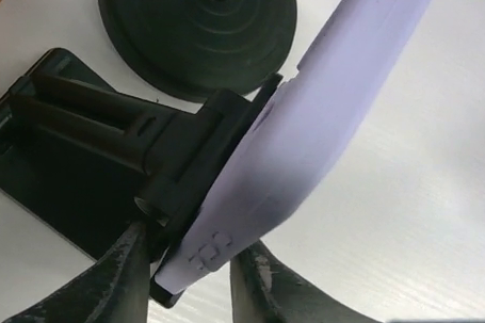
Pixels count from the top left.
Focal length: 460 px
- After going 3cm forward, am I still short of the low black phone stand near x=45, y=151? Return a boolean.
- true
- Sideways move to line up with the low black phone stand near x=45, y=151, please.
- 6.6cm to the left
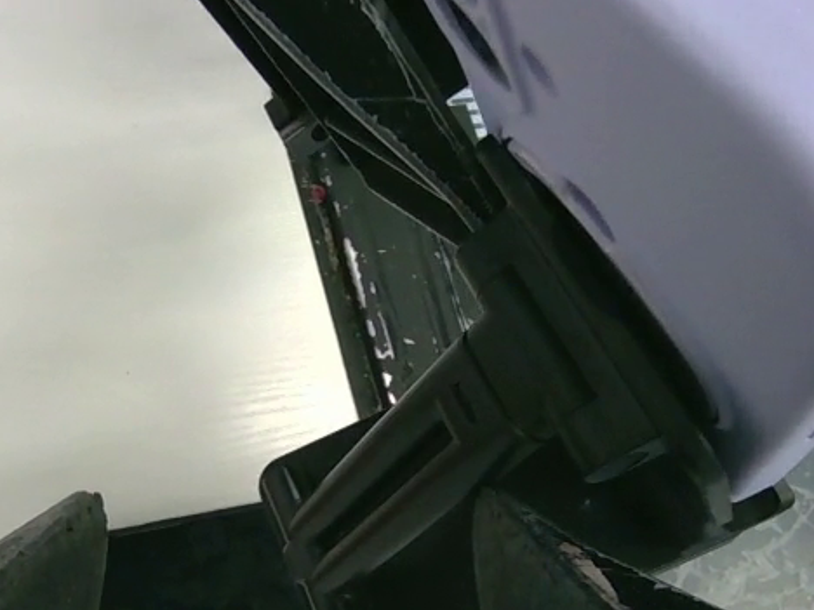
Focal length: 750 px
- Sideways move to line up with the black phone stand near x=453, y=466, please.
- 3.2cm to the right
